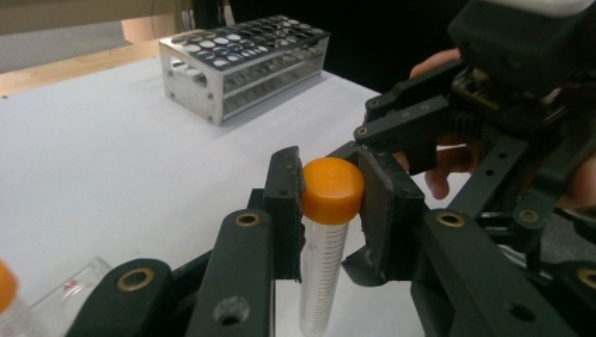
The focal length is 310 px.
Operator: Need depth of the tube at pixel [324, 259] from the camera. A rough figure will do.
Robot: Approx. 0.11 m.
Operator: Check whether the surface at [96, 204] lies at a greater depth than the surface at [210, 25]. Write 1 for yes and 0 for no.
Robot: 0
Operator: Of the surface at [515, 156] and the surface at [193, 183], which lies nearer to the camera?
Robot: The surface at [515, 156].
Operator: Camera distance of the surface at [24, 44]? A rough figure will do.
Robot: Approx. 1.83 m.
Operator: Am I right that the surface at [45, 222] is closer to the camera than the surface at [186, 113], or not? Write 1 for yes and 0 for no.
Robot: 1
Operator: Measure the tube at pixel [324, 259] to the surface at [24, 44], straight line. A rough figure will do.
Robot: Approx. 2.52 m.
Operator: What's the length of the vector from the surface at [96, 204] to the surface at [193, 183]? A rough figure will do.
Robot: Approx. 0.08 m.
